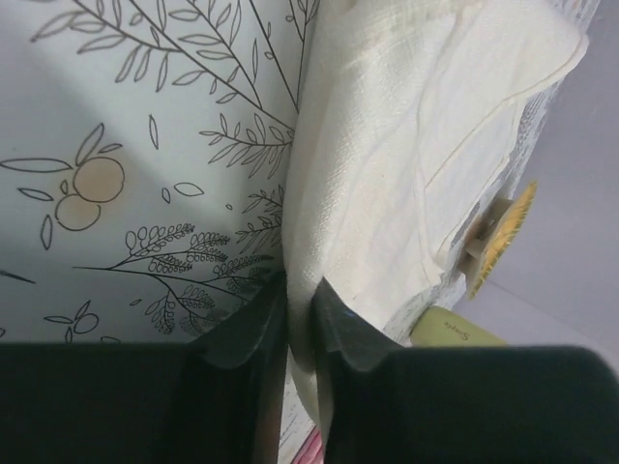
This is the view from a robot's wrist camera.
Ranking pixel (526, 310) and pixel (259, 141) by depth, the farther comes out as pixel (526, 310).
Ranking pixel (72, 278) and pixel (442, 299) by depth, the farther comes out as pixel (442, 299).
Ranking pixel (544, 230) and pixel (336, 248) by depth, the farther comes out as pixel (544, 230).
